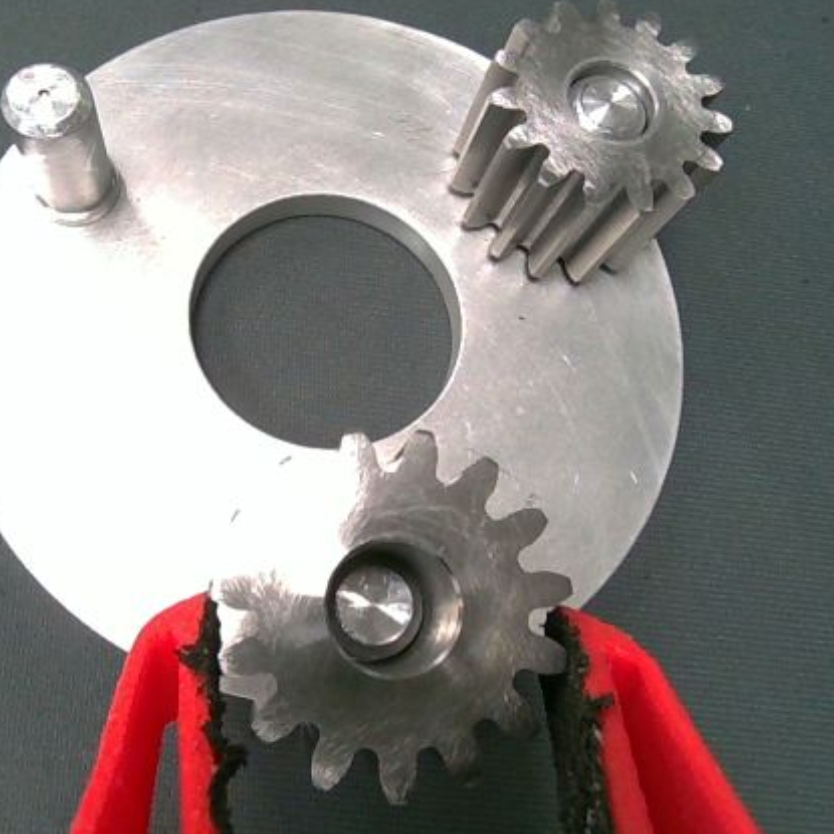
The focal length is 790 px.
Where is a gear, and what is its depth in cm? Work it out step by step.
Location: (593, 131)
Edges: (497, 56), (664, 224)
Size in pixels = sqrt((664 - 497)**2 + (224 - 56)**2) = 237 px
True size ~ 3.9 cm
Depth = focal length * true size / size in pixels = 790 * 3.9 / 237 = 13.0 cm
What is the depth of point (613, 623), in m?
0.140
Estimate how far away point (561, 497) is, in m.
0.139
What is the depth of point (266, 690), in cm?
8.6
